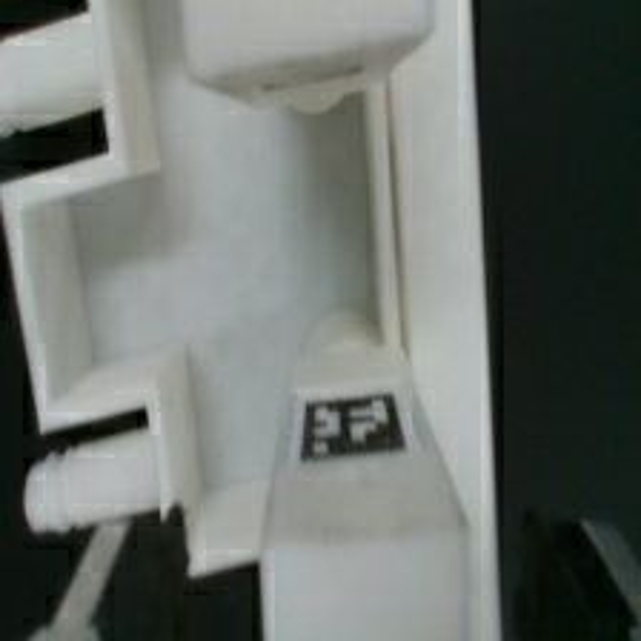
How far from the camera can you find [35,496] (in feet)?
0.457

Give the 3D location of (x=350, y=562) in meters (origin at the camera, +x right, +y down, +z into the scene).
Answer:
(0.004, 0.020, 0.066)

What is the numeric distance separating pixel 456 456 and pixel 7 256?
0.146 metres

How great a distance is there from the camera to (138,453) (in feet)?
0.457

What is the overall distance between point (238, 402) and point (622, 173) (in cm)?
13.0

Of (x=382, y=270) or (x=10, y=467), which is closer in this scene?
(x=382, y=270)

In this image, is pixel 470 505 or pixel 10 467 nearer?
pixel 470 505

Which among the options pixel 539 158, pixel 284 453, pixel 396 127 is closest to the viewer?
pixel 284 453

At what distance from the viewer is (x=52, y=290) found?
0.433 ft

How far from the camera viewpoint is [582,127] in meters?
0.141

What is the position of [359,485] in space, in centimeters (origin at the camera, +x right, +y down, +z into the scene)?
(0.6, 1.6, 7.7)

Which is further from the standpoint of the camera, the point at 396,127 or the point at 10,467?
the point at 10,467

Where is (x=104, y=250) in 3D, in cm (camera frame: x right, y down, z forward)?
(-7.1, -1.2, 14.6)

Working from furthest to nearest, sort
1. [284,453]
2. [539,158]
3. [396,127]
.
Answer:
1. [539,158]
2. [396,127]
3. [284,453]

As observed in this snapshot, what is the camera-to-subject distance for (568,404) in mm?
153

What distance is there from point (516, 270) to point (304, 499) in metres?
0.100

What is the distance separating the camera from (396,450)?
8.4cm

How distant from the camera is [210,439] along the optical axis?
15.4 cm

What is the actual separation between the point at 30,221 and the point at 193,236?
4.4cm

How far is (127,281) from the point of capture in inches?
5.79

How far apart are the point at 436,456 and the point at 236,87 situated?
0.162ft

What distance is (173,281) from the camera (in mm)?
147
